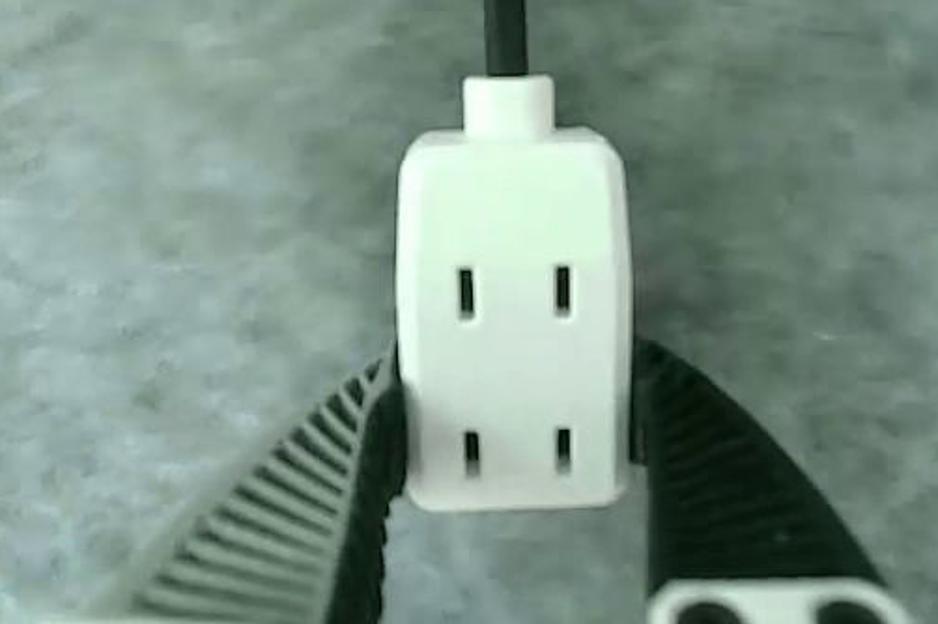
Question: Could you tell me the width of the white plug seen at 514,271, in inches? Round it.
Answer: ~1 inch.

Question: how big is the white plug seen at 514,271 lengthwise
Answer in inches. Round it.
Answer: ~2 inches.

Question: Quick one: depth of the white plug seen at 514,271, in inches? Round it.
Answer: ~4 inches.

